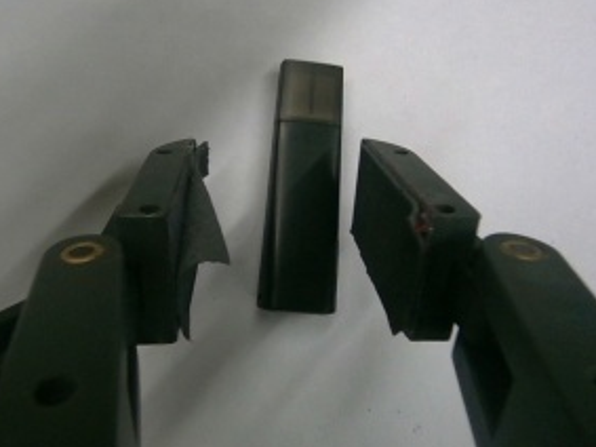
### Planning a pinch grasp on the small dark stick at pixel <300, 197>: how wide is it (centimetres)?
1.6 centimetres

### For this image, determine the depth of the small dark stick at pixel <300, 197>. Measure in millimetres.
110 millimetres

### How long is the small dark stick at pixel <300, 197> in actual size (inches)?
2.4 inches

